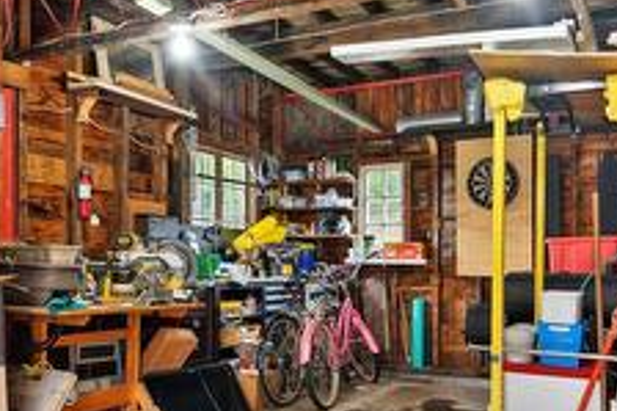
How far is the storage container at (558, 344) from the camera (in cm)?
360.0
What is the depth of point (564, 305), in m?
3.60
